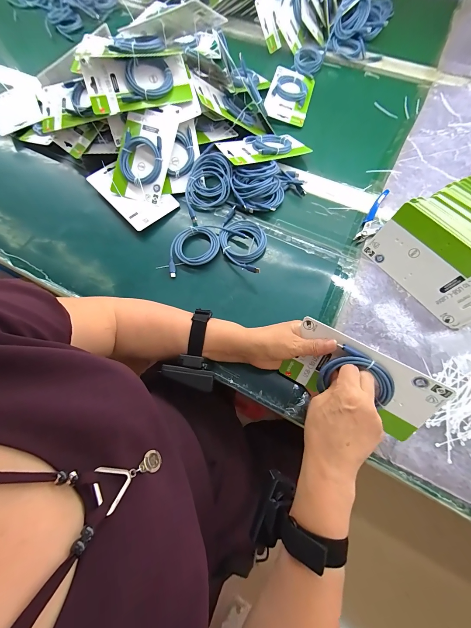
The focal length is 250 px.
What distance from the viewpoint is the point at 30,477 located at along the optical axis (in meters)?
0.152

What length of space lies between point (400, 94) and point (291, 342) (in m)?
0.705

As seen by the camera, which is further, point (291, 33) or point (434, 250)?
point (291, 33)

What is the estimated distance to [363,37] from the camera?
25.04 inches

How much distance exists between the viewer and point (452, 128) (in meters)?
0.553

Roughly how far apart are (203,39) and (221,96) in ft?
0.847

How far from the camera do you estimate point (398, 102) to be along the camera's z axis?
584 millimetres

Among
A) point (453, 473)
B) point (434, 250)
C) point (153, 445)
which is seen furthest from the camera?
point (434, 250)

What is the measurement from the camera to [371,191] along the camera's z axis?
0.496m

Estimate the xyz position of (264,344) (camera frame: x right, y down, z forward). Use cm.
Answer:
(3.7, 4.0, 32.2)

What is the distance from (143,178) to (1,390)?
0.439 m

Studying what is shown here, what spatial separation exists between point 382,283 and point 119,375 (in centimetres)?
42.2

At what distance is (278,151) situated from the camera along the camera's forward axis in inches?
19.21

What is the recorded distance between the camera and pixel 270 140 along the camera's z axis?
530 millimetres

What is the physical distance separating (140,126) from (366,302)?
52.2 cm

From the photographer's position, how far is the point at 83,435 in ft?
0.607

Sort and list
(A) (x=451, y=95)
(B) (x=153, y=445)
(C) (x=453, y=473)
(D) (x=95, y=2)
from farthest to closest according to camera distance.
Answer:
(D) (x=95, y=2) > (A) (x=451, y=95) > (C) (x=453, y=473) > (B) (x=153, y=445)

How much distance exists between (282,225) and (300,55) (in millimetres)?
545

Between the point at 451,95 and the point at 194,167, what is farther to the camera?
the point at 451,95

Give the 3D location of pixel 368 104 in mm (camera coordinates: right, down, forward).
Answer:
(323, -507, 595)

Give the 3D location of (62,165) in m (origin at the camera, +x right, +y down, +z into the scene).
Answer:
(-0.393, -0.337, 0.559)

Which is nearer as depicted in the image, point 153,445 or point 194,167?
point 153,445

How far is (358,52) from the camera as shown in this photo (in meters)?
0.635
